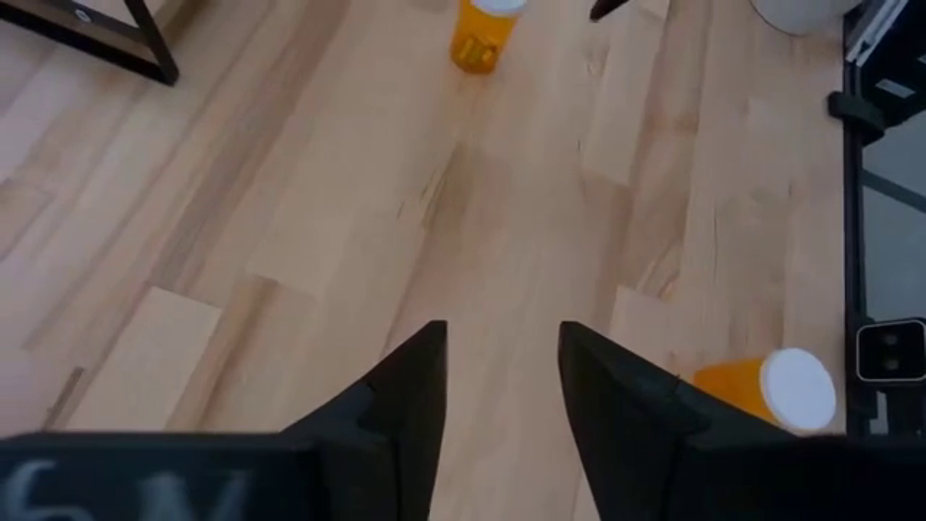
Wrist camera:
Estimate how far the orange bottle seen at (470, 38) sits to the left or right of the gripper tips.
0.8 centimetres to the left to line up with the orange bottle seen at (470, 38).
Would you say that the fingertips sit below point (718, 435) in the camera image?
No.
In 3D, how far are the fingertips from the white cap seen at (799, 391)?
Close to 24.2 centimetres.
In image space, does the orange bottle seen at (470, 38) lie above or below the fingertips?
In the picture, the orange bottle seen at (470, 38) is above the fingertips.
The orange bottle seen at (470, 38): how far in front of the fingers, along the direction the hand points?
That'd be 26.8 centimetres.
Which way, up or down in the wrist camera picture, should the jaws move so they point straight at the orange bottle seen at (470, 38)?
Up, in the camera frame.
